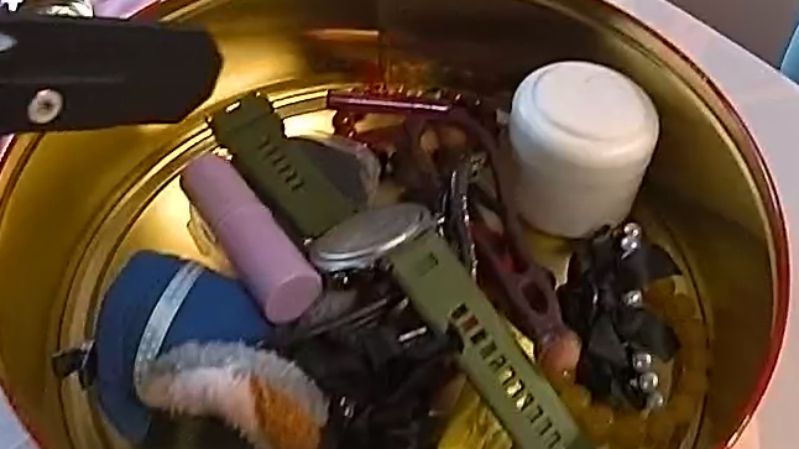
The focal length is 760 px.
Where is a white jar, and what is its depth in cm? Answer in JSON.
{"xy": [581, 119], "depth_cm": 27.6}
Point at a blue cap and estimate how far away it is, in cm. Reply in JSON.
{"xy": [217, 308], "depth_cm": 23.3}
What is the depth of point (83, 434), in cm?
25.3
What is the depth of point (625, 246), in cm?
27.5
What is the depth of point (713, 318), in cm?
27.9
